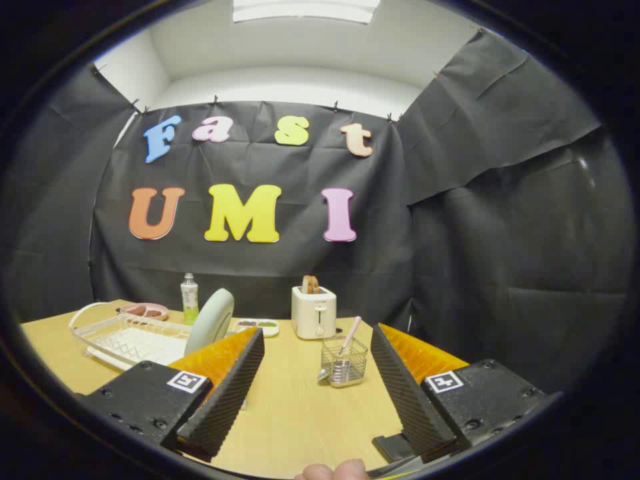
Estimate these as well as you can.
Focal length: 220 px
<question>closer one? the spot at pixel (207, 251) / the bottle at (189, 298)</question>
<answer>the bottle at (189, 298)</answer>
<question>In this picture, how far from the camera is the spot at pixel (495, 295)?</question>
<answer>52.1 centimetres</answer>
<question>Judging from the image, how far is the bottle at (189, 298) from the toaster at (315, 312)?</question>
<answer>42.3 centimetres</answer>
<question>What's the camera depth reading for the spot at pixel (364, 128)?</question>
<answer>119.9 centimetres</answer>
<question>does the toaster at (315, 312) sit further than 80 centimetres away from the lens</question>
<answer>no</answer>
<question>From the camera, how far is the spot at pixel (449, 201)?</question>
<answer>80.4 centimetres</answer>
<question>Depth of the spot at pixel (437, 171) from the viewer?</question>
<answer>87.2 centimetres</answer>
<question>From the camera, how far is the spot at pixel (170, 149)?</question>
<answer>86.4 centimetres</answer>
